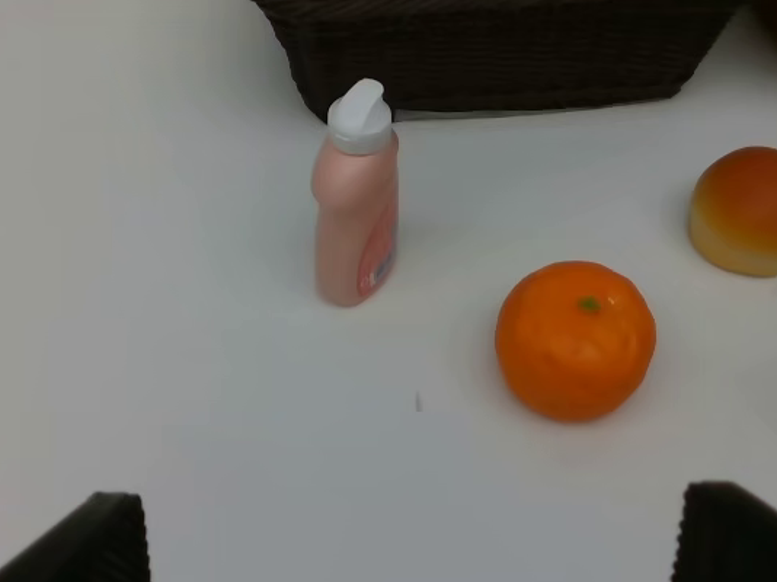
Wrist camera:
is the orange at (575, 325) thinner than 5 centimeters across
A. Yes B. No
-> B.
